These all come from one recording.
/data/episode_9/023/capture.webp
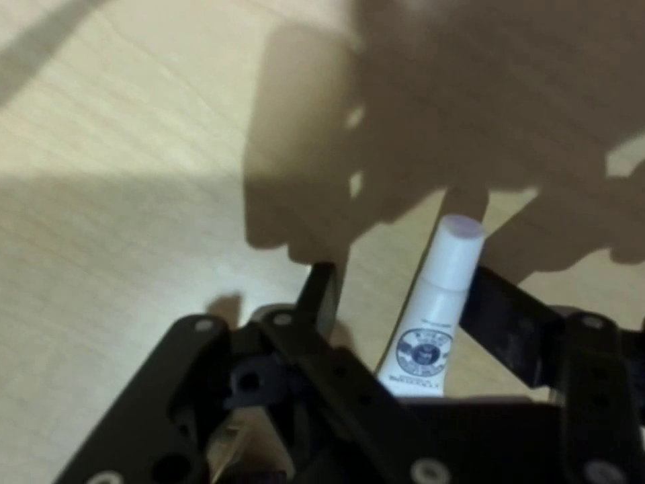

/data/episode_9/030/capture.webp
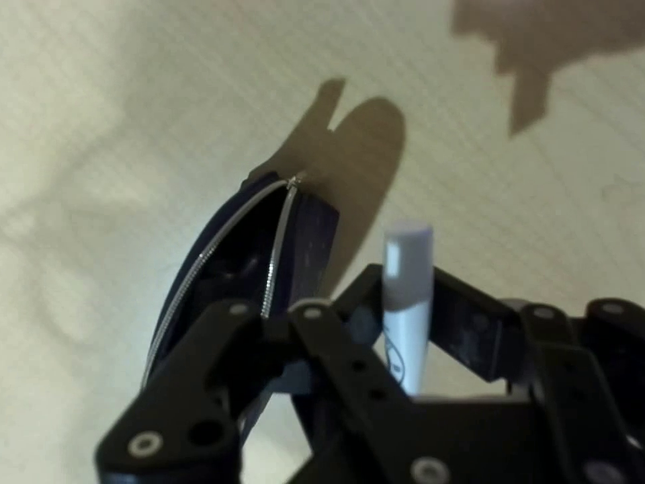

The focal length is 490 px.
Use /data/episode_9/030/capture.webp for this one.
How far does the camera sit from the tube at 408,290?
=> about 15.5 cm
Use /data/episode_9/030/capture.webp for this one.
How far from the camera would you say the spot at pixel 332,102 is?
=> about 27.7 cm
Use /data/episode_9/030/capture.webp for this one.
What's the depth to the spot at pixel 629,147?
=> about 26.3 cm
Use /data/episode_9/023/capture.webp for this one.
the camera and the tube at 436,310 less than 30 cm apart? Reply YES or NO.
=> YES
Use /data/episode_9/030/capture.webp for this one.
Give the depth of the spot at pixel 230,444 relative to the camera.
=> about 9.2 cm
